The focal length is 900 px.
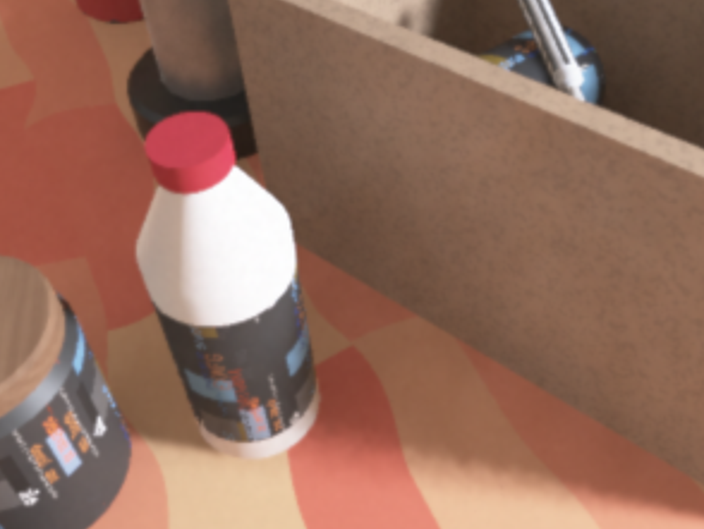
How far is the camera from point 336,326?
47.8 cm

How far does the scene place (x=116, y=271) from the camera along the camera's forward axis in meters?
0.515

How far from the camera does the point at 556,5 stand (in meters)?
0.524

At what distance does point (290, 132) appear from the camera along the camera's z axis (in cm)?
44.6

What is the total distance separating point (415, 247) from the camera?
1.438 feet

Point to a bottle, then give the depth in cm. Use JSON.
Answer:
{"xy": [226, 293], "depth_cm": 34.1}

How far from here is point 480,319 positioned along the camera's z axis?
44.1 centimetres

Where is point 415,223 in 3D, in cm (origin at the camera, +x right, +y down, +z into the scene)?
(3.0, -2.0, 42.5)

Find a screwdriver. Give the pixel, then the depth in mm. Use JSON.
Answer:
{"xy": [549, 37], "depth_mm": 445}

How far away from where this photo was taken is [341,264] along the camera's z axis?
499 mm

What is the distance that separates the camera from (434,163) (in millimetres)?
385
